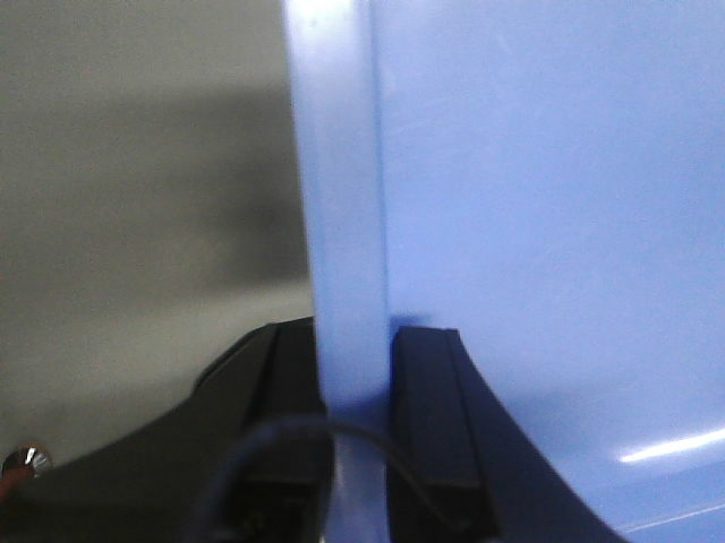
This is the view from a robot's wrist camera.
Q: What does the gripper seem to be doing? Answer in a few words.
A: gripping the edge of a blue panel or container
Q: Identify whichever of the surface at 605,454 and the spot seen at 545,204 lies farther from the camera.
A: From the camera's viewpoint, the farther of the surface at 605,454 and the spot seen at 545,204 is the surface at 605,454.
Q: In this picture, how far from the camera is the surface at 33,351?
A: The camera depth at the surface at 33,351 is 92 centimeters.
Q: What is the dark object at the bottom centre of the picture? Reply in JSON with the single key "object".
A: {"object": "black gripper"}
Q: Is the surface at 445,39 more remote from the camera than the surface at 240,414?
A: yes
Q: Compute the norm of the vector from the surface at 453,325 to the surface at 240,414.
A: A string stretched from the surface at 453,325 to the surface at 240,414 would measure 8 centimeters.
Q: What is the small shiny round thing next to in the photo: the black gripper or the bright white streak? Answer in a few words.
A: next to the black gripper
